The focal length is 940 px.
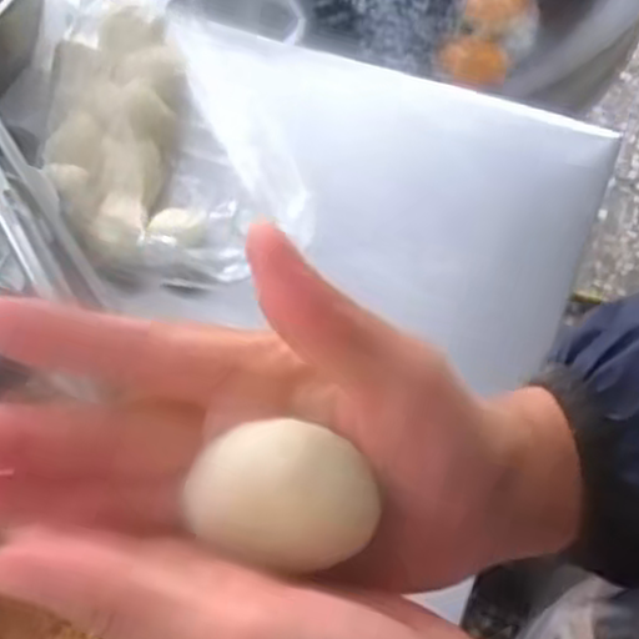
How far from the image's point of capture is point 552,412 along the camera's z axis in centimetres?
26.9

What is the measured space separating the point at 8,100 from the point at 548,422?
51.8cm

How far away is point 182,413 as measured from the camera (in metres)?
0.241

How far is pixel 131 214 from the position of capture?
0.575 metres

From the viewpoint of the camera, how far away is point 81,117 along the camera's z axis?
62.0 centimetres

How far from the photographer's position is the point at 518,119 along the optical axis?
657 mm

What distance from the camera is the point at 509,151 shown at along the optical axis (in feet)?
2.136

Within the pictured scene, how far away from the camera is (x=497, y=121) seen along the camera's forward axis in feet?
2.143

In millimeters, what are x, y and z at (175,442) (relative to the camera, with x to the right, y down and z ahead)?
(-37, 32, 238)

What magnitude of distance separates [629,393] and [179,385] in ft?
0.404

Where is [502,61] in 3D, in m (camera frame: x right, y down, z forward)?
(0.195, -0.273, 1.038)

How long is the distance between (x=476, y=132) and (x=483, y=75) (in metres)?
0.412

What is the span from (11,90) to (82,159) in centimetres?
10.1

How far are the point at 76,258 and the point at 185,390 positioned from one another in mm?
345

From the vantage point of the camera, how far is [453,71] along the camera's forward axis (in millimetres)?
1038

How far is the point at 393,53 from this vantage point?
104.0cm

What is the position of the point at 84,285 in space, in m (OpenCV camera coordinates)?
(-0.138, -0.019, 0.551)

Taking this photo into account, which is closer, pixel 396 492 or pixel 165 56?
pixel 396 492

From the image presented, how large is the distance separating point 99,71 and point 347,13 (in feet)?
1.623
